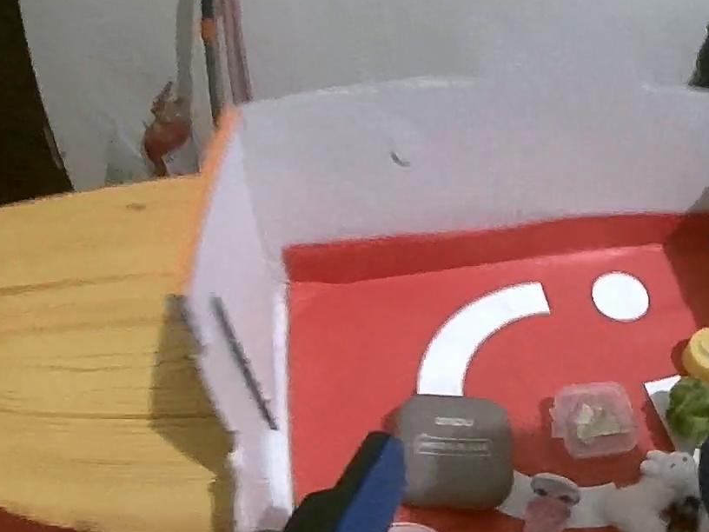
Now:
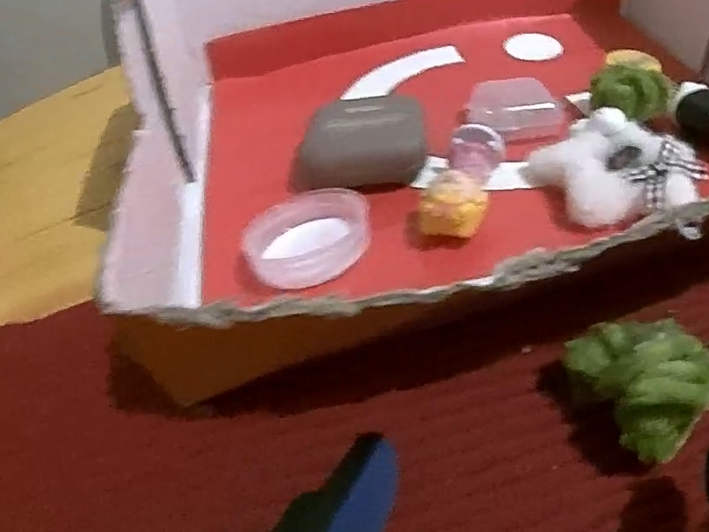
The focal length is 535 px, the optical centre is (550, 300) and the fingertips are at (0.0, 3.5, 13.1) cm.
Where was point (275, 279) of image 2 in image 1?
out of view
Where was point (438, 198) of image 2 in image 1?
out of view
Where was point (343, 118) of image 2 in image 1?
[433, 435]
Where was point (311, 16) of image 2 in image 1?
[396, 234]
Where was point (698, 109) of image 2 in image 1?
out of view
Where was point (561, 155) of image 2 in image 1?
[630, 503]
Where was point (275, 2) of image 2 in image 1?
[359, 215]
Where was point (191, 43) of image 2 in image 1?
[269, 248]
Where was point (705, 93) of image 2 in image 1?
out of view
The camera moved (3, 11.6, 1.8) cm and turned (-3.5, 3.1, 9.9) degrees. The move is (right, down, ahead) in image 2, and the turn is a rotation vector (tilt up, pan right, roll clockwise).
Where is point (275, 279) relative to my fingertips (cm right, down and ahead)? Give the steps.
Match in image 1: out of view, so can't triangulate
Depth: about 14.5 cm
Right of the camera: about -8.2 cm
Down from the camera: about -0.6 cm
Offset = (right, down, depth) - fingertips = (-8.2, -0.6, 14.5) - (0.0, 3.5, 13.1) = (-8.2, -4.1, 1.4) cm
Would closing now pinch that exact spot? no
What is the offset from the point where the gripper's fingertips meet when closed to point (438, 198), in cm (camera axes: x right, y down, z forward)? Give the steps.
Match in image 1: out of view, so can't triangulate
Depth: about 15.5 cm
Right of the camera = (x - centre x) * depth / focal length = (438 - 550) * 15.5 / 535 = -3.2 cm
Down from the camera = (y - centre y) * depth / focal length = (198 - 300) * 15.5 / 535 = -3.0 cm
Offset = (right, down, depth) - fingertips = (-3.2, -3.0, 15.5) - (0.0, 3.5, 13.1) = (-3.2, -6.5, 2.4) cm
Would closing now pinch that exact spot? no
